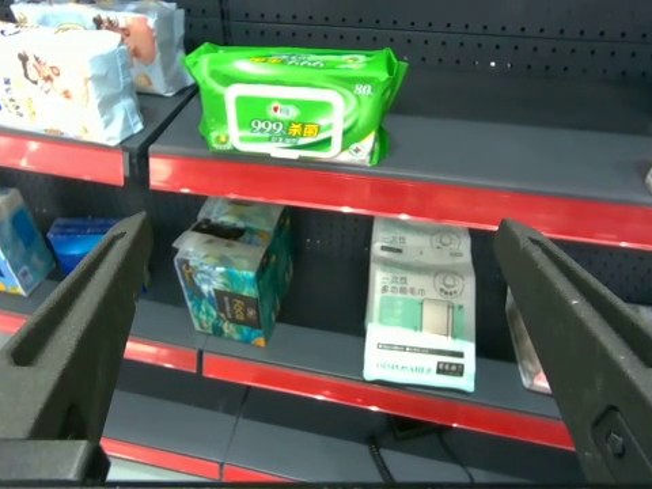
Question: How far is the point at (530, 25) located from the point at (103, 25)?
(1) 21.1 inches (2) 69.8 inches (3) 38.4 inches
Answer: (1) 21.1 inches

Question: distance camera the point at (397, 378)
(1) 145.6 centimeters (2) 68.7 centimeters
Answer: (2) 68.7 centimeters

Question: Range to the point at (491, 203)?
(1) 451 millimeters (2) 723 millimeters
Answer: (1) 451 millimeters

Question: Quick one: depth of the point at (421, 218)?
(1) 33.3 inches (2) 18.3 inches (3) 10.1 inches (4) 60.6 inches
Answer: (2) 18.3 inches

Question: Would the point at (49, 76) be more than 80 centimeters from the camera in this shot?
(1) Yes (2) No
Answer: (2) No

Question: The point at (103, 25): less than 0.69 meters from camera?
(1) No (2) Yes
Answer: (2) Yes

